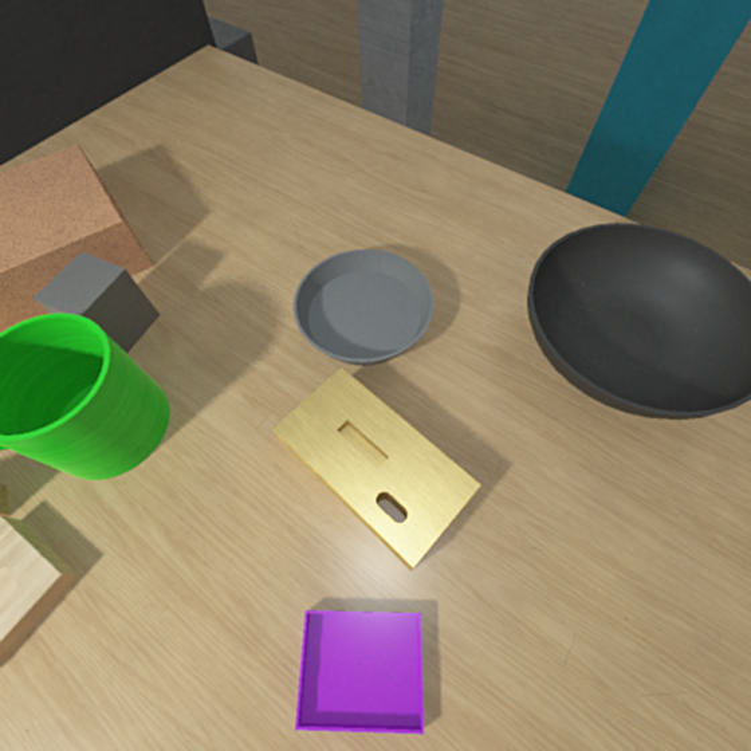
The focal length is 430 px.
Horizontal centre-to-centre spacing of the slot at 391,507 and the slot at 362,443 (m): 0.044
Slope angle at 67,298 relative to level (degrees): 0
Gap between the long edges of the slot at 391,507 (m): 0.011
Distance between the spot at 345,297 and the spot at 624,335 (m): 0.224
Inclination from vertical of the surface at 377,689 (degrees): 90
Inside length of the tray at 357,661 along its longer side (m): 0.063
